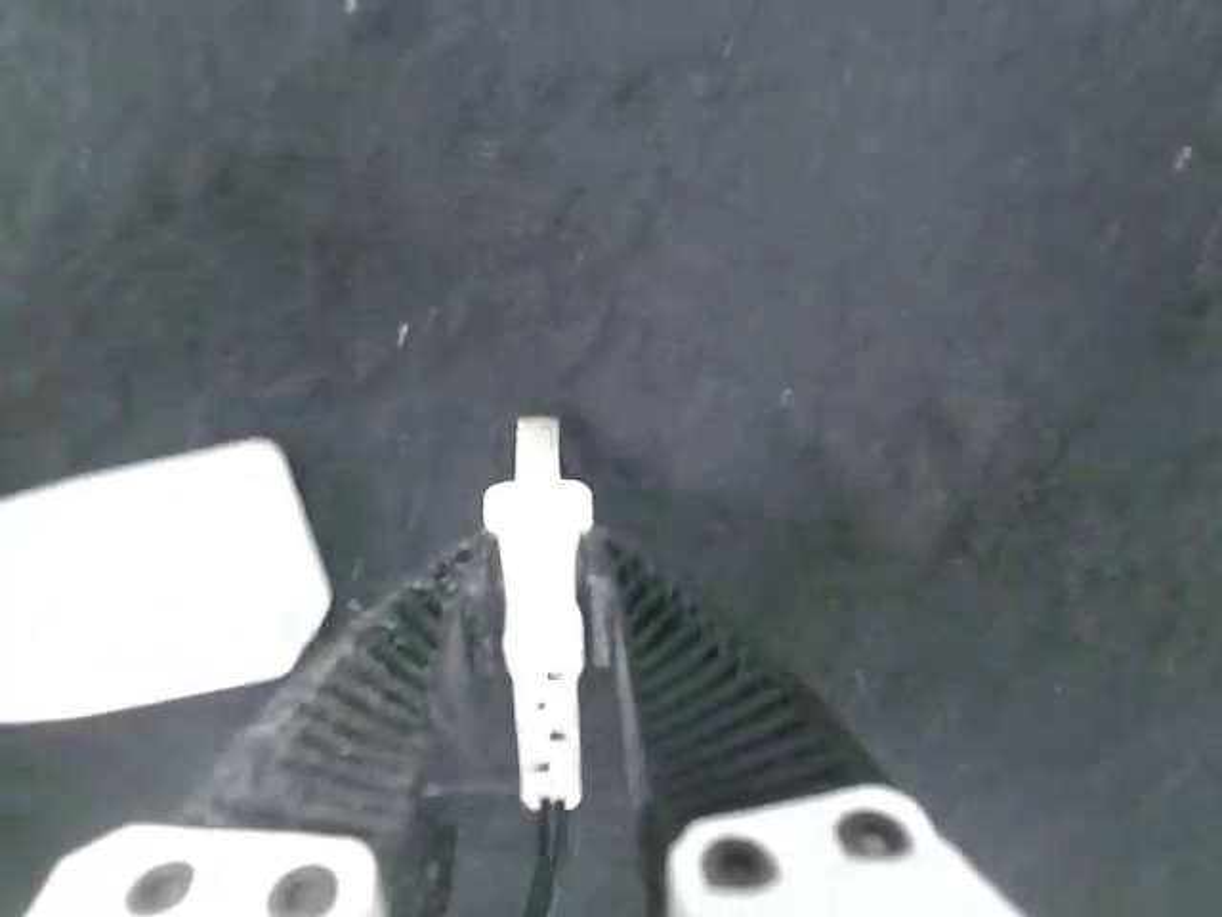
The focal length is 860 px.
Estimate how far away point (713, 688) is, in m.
0.096
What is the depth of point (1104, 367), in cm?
13.4
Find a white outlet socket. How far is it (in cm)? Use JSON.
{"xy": [155, 575], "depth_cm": 13.3}
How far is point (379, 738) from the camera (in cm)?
8.9
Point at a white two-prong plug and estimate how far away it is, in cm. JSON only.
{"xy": [539, 575], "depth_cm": 12.1}
